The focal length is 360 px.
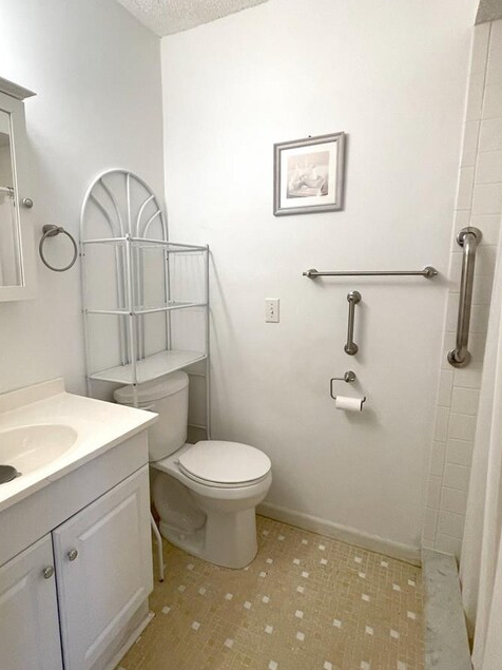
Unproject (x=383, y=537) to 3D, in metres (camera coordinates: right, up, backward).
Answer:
(0.62, -0.95, -1.73)

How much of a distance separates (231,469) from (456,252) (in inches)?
50.5

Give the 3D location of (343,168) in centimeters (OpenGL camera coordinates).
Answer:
(39, 72, -157)

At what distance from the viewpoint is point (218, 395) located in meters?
2.00

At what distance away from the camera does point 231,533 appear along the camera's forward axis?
1.60 meters

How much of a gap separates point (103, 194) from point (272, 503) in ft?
5.80

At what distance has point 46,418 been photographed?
4.00 feet

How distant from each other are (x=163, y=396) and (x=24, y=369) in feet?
1.89

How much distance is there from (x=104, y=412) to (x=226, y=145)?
1383mm

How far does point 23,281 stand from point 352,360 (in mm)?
1369

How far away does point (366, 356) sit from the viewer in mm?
1644

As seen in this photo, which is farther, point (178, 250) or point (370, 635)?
point (178, 250)

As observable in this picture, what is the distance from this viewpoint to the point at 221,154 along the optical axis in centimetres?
179

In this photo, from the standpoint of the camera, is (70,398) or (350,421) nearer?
(70,398)

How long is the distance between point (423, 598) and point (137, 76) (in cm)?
262

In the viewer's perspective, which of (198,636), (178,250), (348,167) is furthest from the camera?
(178,250)

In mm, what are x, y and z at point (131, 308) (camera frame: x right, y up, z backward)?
(-477, 105, -1392)

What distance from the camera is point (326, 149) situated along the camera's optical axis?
62.3 inches

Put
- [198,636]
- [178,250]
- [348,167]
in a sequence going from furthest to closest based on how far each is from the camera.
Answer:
1. [178,250]
2. [348,167]
3. [198,636]

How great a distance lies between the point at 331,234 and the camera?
1.63m

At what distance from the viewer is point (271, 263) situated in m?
1.76

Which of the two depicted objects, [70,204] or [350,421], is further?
[350,421]

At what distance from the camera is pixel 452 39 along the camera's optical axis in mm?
1368
